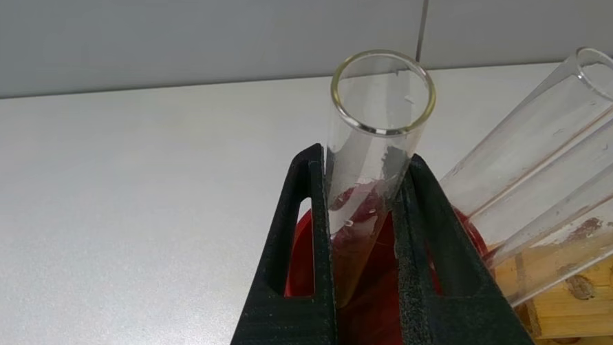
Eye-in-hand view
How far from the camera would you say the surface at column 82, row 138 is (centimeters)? 35.2 cm
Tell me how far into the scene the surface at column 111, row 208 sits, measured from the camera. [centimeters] 31.3 cm
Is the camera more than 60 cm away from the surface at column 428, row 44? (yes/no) No
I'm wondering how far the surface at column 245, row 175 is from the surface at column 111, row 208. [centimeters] 9.6 cm
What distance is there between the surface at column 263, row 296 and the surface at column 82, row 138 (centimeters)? 32.1 cm
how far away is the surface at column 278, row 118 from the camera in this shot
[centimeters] 34.0 cm
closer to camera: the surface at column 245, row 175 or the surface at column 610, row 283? The surface at column 610, row 283
